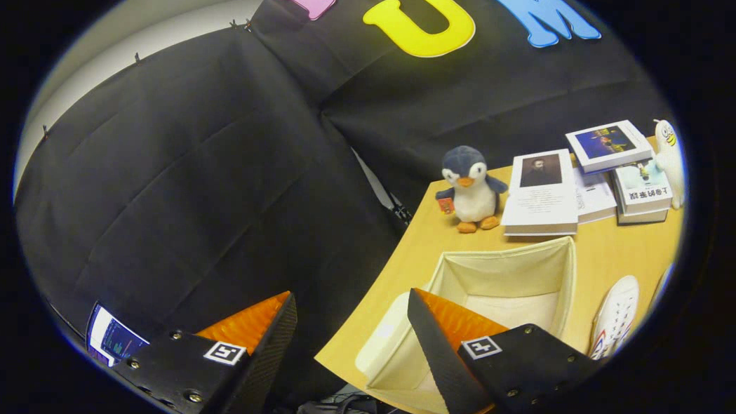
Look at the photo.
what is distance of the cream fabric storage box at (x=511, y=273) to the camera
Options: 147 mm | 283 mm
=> 283 mm
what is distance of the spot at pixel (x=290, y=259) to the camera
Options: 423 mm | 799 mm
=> 799 mm
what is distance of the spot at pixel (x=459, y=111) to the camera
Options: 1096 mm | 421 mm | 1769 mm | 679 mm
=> 679 mm
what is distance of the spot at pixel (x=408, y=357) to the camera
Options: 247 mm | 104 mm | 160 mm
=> 247 mm
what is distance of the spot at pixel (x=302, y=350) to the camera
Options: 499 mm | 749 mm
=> 749 mm
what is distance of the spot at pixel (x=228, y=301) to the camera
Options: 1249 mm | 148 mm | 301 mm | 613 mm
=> 613 mm
